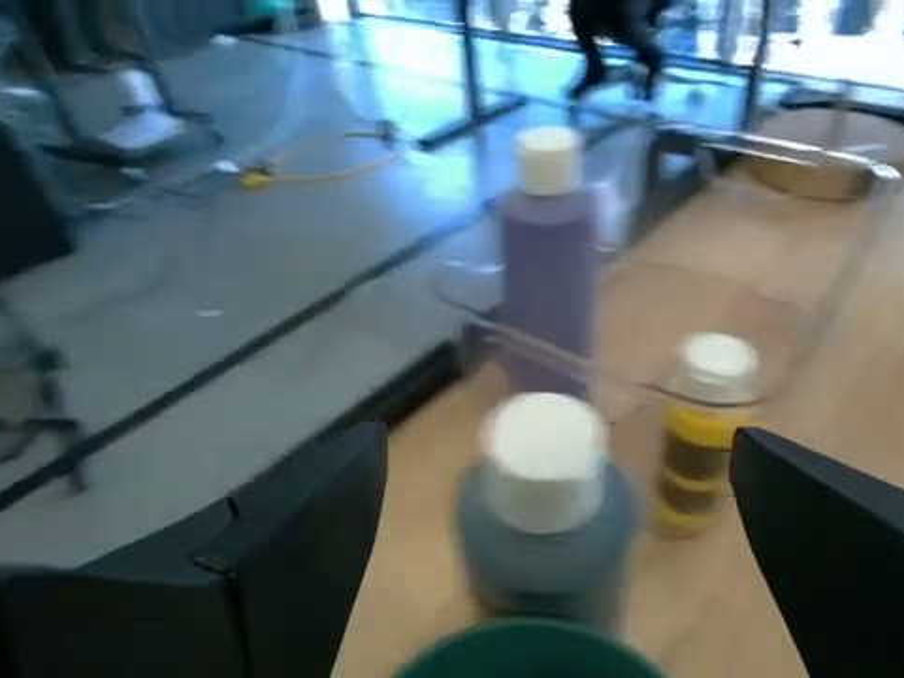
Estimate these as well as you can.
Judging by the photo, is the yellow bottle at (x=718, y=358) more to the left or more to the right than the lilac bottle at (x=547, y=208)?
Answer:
Right.
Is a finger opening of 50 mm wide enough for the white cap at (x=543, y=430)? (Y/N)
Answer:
Y.
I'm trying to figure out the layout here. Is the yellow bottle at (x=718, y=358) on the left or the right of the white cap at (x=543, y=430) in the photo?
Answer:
Right.
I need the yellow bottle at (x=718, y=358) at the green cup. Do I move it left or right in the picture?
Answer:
Left.
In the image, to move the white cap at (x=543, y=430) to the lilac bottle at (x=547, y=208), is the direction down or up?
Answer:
Up.
